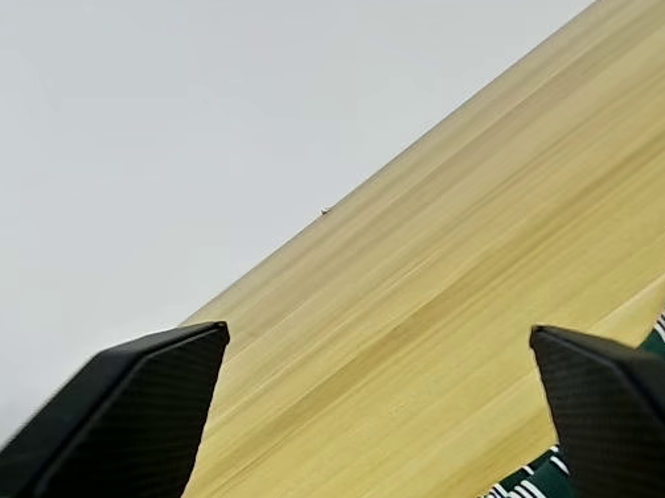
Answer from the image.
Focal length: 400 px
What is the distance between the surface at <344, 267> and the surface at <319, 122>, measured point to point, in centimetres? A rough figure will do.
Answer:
Approximately 34 cm
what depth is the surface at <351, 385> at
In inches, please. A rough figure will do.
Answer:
Approximately 11 in
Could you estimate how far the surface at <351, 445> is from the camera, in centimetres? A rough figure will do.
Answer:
Approximately 24 cm
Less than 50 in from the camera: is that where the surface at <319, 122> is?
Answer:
Yep
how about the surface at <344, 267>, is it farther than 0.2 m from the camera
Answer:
Yep
